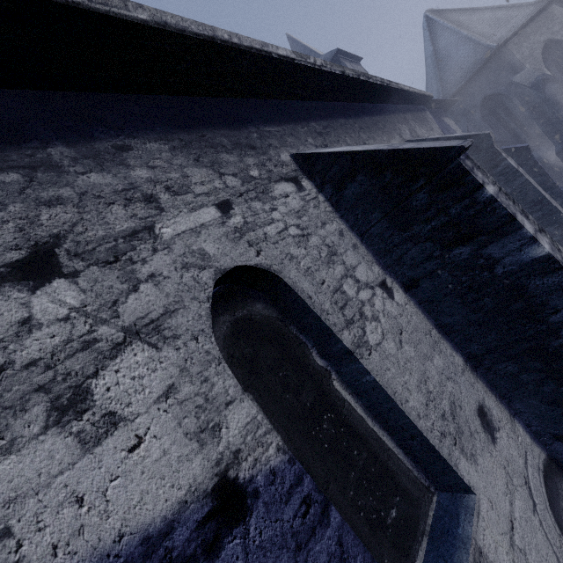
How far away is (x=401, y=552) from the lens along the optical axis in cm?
206

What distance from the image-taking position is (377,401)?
2.40 m

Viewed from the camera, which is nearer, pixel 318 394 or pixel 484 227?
pixel 318 394

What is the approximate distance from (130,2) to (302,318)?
8.33 feet

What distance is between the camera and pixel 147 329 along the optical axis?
62.1 inches

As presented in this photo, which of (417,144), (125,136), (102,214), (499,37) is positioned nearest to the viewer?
(102,214)

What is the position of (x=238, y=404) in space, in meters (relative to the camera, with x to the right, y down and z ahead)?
(-0.25, 0.71, 1.64)

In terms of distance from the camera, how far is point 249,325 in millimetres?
2307

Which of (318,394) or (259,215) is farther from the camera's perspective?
(259,215)

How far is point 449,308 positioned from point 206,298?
2606 millimetres

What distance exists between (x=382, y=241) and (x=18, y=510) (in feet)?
10.6

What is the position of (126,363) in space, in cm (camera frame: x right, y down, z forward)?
(-80, 42, 144)

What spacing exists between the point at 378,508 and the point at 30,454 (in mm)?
2260

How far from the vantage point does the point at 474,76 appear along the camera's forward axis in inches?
528

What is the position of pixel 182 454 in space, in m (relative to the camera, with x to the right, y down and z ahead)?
(-0.49, 0.85, 1.38)

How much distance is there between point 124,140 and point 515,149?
1069cm

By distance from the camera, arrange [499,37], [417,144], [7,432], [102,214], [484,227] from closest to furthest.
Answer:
[7,432]
[102,214]
[484,227]
[417,144]
[499,37]

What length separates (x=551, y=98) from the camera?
11.6 meters

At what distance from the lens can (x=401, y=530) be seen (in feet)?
7.03

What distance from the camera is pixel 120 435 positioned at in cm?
129

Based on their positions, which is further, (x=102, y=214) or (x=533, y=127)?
(x=533, y=127)

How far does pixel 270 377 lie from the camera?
7.16 ft

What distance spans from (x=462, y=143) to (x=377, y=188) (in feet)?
2.54
